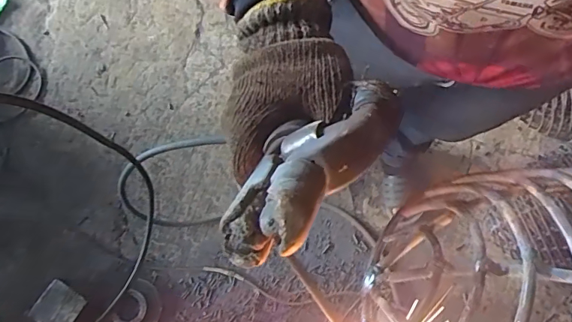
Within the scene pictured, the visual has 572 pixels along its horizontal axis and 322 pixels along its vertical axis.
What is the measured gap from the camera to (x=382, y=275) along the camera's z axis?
0.245 m

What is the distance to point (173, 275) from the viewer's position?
111.9 centimetres

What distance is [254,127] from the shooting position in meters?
0.287

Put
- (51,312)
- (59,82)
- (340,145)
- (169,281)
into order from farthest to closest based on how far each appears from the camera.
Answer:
(59,82), (169,281), (51,312), (340,145)

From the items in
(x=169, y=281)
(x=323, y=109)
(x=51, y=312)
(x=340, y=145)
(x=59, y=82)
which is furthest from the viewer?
(x=59, y=82)

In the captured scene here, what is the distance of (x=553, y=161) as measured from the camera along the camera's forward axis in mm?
1043

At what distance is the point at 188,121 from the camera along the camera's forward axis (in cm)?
122.9

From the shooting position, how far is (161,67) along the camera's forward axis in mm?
1266

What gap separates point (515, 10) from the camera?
220 millimetres

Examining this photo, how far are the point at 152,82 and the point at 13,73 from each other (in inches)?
15.13

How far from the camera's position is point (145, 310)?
1.074 meters

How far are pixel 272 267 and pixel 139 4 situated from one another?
0.828 metres

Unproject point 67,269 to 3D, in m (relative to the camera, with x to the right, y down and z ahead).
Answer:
(-0.548, 0.273, 1.153)

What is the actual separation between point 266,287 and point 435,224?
2.984 feet

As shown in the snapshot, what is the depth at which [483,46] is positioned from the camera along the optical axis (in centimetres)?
26.1

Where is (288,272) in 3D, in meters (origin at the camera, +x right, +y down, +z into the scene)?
(0.007, 0.271, 1.108)

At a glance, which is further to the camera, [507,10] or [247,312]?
[247,312]

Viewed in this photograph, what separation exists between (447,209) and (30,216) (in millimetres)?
1189

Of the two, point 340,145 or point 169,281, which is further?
point 169,281

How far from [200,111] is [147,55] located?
0.228 meters

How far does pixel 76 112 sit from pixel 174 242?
43.7 centimetres

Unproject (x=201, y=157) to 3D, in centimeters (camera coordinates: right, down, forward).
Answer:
(-21.9, -0.8, 119.8)

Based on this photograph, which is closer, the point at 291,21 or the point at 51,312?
the point at 291,21
